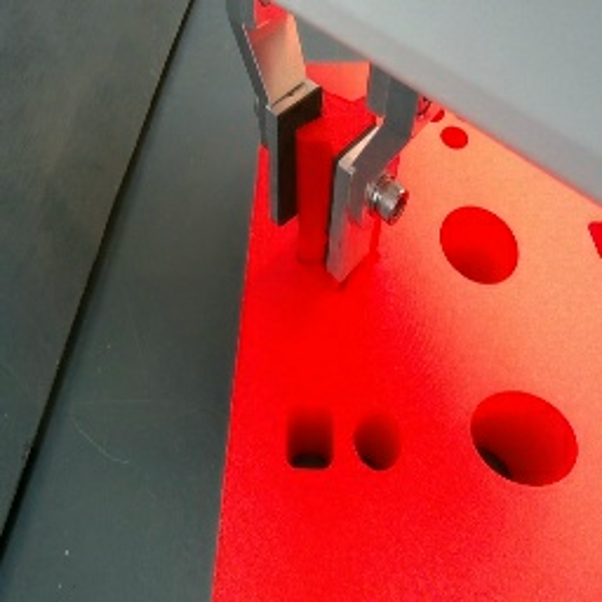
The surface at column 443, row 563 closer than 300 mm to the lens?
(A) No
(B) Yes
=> (B)
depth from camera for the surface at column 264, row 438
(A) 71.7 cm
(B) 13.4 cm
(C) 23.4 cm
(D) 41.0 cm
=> (B)
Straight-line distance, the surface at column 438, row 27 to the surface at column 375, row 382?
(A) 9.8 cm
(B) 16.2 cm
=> (A)
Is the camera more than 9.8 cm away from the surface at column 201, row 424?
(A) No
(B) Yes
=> (B)
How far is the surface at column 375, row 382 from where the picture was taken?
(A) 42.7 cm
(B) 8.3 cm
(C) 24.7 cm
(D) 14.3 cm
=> (D)
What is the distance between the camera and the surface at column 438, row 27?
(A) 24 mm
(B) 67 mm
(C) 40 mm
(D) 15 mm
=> (B)
